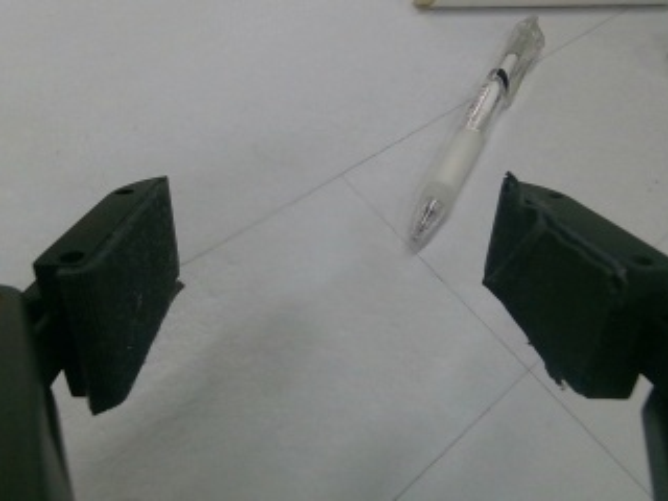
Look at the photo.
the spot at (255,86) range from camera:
19.2 centimetres
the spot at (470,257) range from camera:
16.3 centimetres
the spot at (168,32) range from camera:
20.3 centimetres
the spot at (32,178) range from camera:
15.5 centimetres
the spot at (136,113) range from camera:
17.7 centimetres
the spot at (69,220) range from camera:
14.9 centimetres
